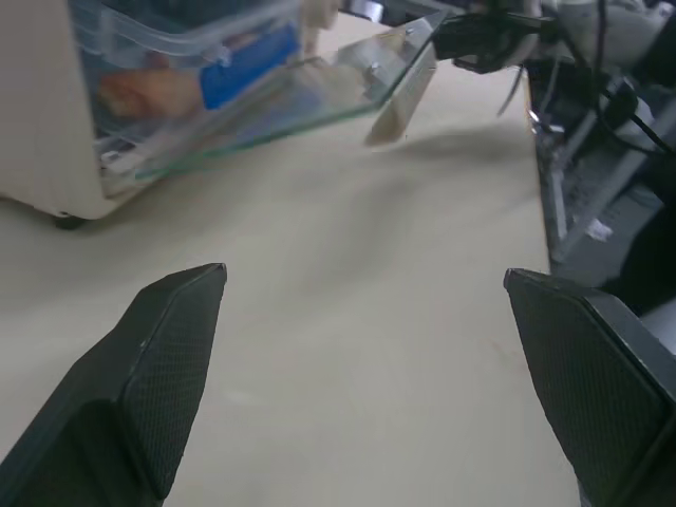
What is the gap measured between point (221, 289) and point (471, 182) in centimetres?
28.3

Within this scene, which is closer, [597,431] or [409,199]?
[597,431]

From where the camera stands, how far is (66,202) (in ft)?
0.662

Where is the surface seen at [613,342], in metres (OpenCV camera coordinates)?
(0.043, 0.014, 0.065)

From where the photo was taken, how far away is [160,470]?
65mm

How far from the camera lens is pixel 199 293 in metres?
0.082

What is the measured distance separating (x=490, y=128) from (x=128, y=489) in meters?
0.423

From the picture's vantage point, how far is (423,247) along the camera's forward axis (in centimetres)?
26.3

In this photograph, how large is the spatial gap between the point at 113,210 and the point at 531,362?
22.2 centimetres

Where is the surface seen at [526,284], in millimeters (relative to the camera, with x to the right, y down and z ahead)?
(41, 6, 90)

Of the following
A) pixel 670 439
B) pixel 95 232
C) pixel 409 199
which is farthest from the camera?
pixel 409 199

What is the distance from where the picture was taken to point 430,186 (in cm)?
31.7

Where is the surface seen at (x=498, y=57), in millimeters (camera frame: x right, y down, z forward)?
(135, -167, 347)

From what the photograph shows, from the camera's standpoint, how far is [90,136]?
0.605 ft

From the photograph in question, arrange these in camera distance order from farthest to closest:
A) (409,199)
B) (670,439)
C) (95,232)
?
(409,199) → (95,232) → (670,439)

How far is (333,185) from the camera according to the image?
293mm

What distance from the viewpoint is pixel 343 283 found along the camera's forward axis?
22.8 centimetres

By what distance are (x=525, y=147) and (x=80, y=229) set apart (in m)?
0.373

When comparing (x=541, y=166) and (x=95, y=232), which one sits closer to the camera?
(x=95, y=232)

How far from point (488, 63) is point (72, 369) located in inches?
14.97

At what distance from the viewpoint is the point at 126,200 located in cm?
22.2

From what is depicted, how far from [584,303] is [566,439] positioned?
2.4 centimetres

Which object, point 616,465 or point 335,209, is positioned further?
point 335,209
